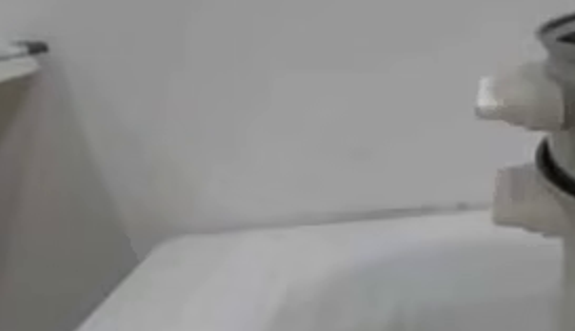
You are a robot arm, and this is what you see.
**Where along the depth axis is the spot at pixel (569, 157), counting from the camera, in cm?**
33.5 centimetres.

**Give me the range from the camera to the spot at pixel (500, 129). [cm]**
69.5 centimetres.

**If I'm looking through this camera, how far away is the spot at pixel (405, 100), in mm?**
709 millimetres.

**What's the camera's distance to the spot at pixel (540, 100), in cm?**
33.5 centimetres.

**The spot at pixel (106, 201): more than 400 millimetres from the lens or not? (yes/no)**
Yes.

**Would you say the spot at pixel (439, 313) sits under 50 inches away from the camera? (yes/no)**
Yes.

